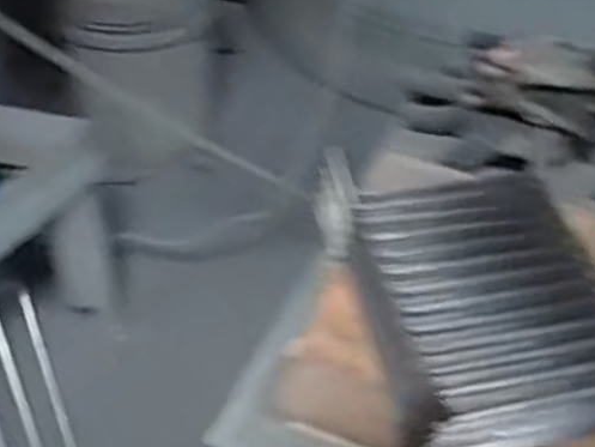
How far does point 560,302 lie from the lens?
2.260ft

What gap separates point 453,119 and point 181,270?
598mm

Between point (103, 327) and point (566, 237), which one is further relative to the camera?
point (103, 327)

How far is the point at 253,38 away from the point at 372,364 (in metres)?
1.36

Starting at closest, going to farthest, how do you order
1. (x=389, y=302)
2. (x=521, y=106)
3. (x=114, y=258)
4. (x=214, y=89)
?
1. (x=389, y=302)
2. (x=521, y=106)
3. (x=114, y=258)
4. (x=214, y=89)

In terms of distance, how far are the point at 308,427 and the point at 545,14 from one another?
1.34 m

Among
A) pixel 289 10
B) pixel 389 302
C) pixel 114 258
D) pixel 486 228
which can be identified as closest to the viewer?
pixel 389 302

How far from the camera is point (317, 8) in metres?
1.89

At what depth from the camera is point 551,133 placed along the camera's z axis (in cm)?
91.8

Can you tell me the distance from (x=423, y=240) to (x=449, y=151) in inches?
11.15

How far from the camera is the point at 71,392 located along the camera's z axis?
1.31 meters

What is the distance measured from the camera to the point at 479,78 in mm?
935

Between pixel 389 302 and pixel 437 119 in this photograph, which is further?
pixel 437 119

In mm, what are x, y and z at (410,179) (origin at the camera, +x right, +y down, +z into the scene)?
(128, -50, 943)

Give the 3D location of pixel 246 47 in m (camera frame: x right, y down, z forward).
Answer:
(-0.121, -0.413, 1.962)

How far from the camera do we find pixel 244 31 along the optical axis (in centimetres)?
191.8

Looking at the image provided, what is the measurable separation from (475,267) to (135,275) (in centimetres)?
76.6

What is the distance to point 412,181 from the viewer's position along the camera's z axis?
0.94 m

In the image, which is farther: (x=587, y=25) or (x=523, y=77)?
(x=587, y=25)

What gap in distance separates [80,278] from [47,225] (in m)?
0.11

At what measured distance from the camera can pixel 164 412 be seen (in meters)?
1.37

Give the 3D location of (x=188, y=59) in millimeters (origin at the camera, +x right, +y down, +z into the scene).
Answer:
(-218, -329, 1682)

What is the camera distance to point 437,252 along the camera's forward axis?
0.71 m
